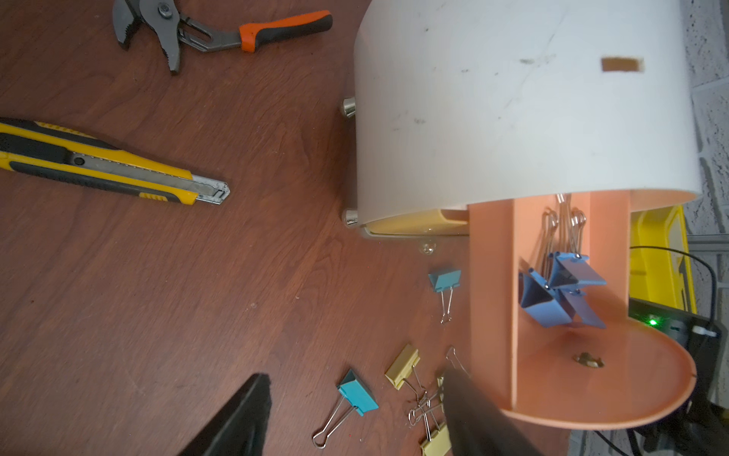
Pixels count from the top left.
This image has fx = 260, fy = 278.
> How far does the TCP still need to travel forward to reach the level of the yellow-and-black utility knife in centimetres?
13.4 cm
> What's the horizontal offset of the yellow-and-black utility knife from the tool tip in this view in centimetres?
Left 19.6 cm
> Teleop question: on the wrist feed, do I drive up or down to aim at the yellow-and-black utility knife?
Up
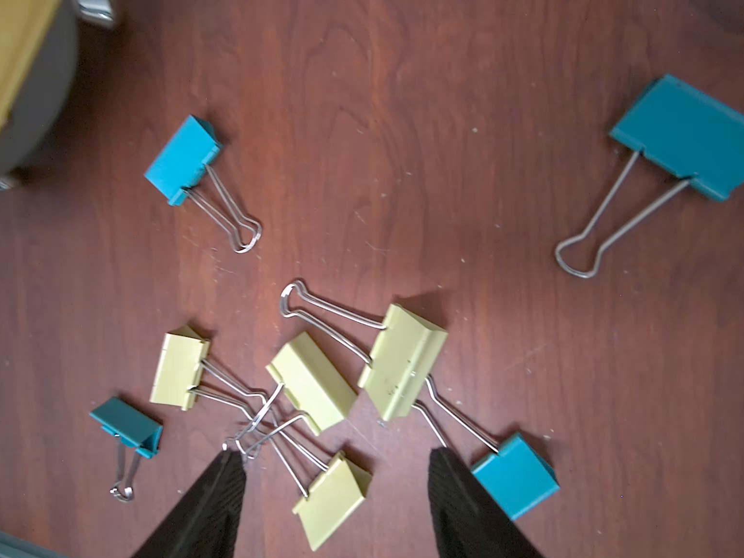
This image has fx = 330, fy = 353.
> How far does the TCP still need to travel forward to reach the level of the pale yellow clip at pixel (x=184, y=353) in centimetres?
11.6 cm
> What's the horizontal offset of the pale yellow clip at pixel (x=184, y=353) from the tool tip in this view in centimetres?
Left 10.7 cm
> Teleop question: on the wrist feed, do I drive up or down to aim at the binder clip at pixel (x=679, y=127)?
Up
